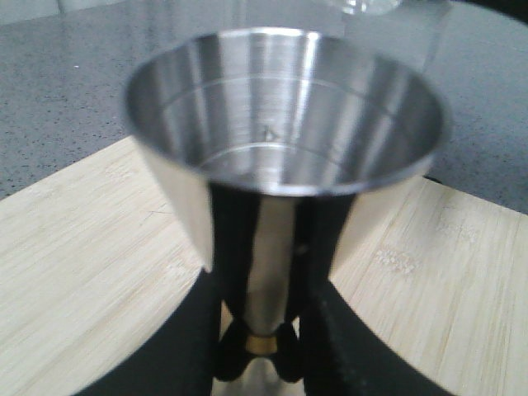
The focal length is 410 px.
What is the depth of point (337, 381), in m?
0.071
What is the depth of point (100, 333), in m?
0.162
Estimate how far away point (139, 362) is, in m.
0.067
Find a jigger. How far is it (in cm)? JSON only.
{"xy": [281, 136], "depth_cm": 10.9}
